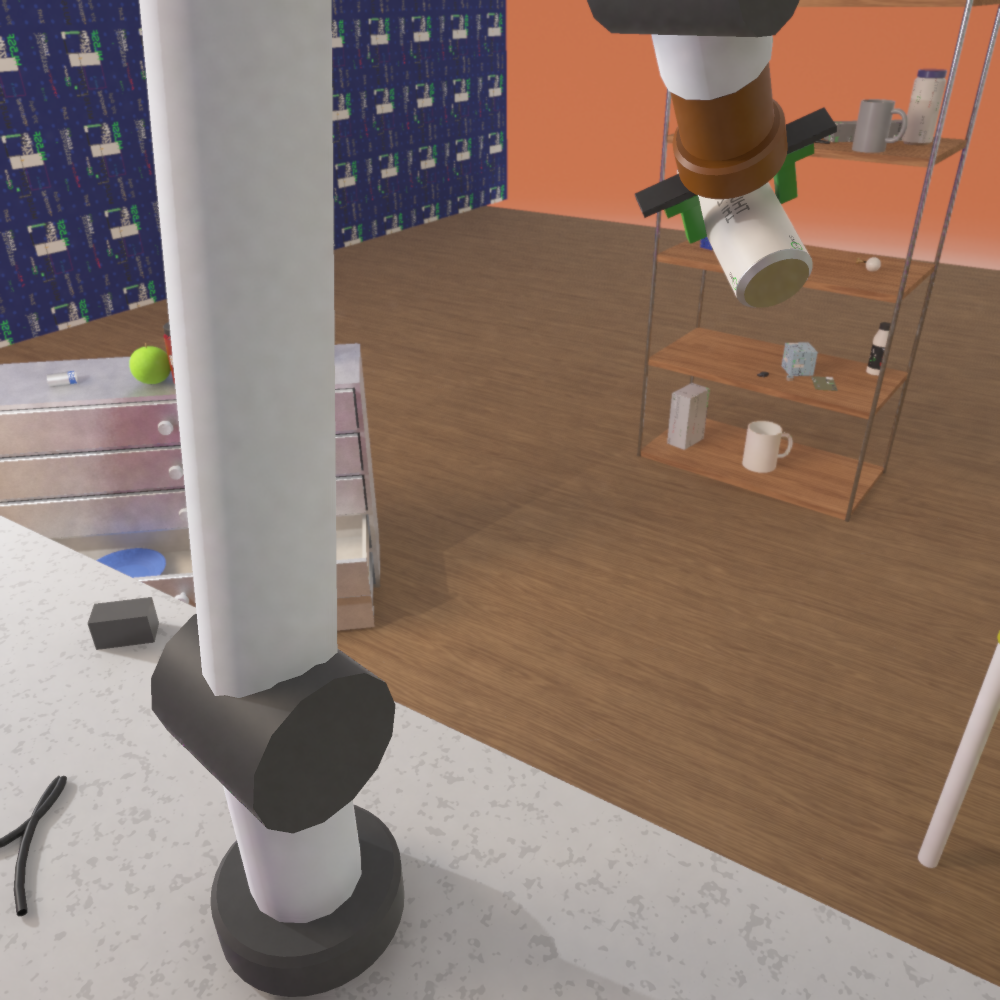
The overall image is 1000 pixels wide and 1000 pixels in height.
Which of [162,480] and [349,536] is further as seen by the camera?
[349,536]

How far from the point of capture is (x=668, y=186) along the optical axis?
57.4 centimetres

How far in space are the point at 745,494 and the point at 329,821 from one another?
198.0cm

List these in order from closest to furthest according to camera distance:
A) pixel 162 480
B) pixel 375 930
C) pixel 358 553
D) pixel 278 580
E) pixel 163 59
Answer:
1. pixel 163 59
2. pixel 278 580
3. pixel 375 930
4. pixel 162 480
5. pixel 358 553

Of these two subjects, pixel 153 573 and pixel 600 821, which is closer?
pixel 600 821

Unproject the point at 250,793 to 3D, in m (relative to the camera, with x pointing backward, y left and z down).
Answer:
(-0.374, 0.110, 0.129)

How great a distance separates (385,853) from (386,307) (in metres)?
3.329

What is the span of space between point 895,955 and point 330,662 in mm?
365

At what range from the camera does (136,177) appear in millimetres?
3498

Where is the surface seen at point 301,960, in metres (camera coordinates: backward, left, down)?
(-0.451, 0.105, 0.244)

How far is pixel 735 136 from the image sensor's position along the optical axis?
1.676 ft

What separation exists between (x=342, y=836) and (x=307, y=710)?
0.116 m

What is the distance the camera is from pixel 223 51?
10.78 inches

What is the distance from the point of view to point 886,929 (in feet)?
4.000

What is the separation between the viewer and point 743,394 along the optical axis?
282.5 cm

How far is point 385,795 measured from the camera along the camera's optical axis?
23.01 inches

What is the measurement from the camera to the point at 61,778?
0.593 metres
